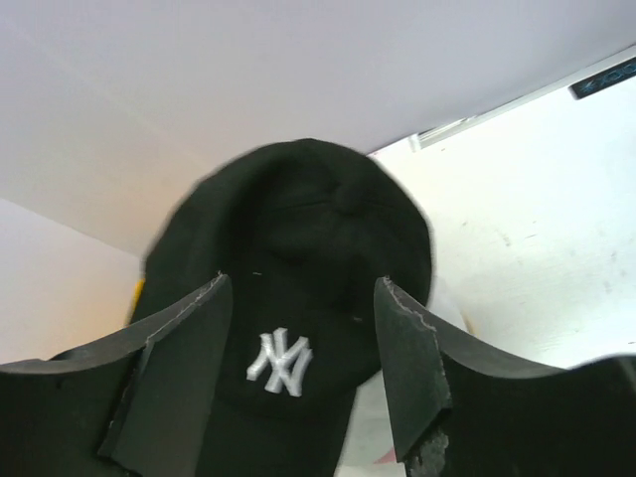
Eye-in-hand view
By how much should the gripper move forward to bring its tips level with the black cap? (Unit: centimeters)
7.2 cm.
